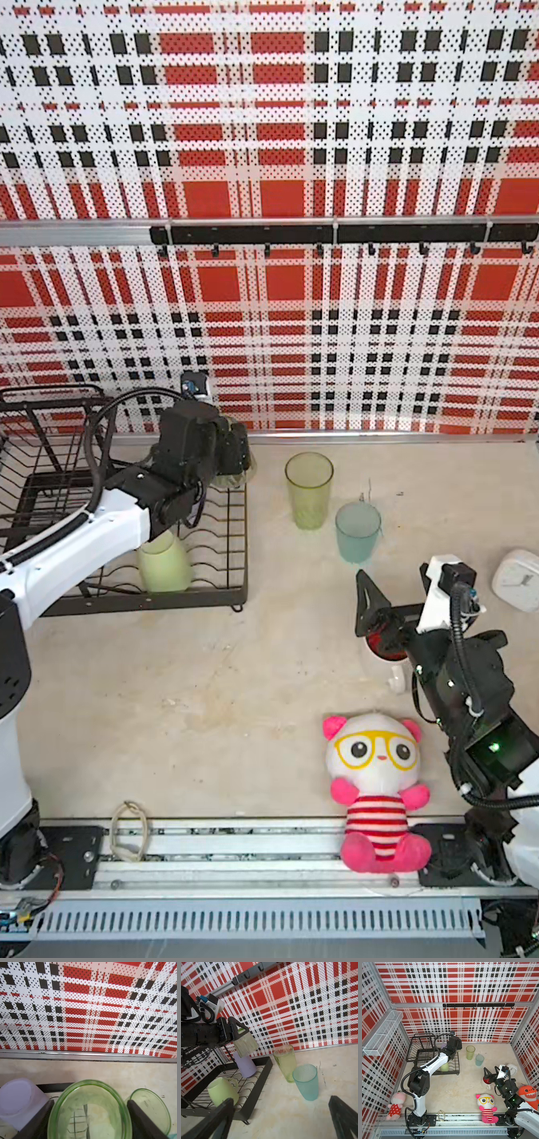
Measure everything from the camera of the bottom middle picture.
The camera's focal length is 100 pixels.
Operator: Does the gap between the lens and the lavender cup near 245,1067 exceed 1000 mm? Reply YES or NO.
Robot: NO
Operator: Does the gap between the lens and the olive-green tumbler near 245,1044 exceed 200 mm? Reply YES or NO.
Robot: YES
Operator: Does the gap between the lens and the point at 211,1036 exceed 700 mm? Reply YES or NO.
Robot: NO
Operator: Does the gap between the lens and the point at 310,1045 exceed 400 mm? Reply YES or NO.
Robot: YES
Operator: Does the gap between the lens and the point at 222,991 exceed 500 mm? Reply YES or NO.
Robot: YES
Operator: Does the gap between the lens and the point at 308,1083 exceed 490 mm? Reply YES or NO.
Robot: NO
